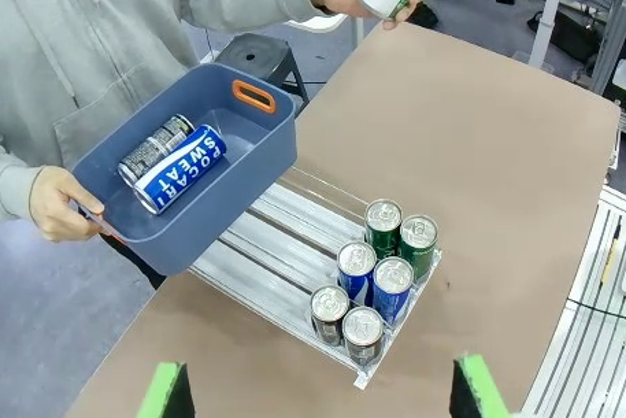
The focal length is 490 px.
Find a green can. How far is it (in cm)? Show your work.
Position in the image: (419, 232)
Endpoints: (400, 248), (434, 248)
Size in pixels = 434 − 400 = 34 px
Real size ≈ 4.6 cm
Distance from the camera = focal length × real size ÷ size in pixels = 490 × 4.6 ÷ 34 = 66.3 cm
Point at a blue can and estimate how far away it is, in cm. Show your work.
Position in the image: (178, 170)
Endpoints: (142, 204), (217, 134)
Size in pixels = √((217 − 142)² + (204 − 134)²) = 103 px
Real size ≈ 13.8 cm
Distance from the camera = focal length × real size ÷ size in pixels = 490 × 13.8 ÷ 103 = 65.7 cm
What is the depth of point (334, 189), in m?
0.867
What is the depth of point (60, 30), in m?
0.573
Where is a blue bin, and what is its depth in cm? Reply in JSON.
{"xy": [248, 111], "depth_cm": 70.5}
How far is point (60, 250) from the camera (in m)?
1.903
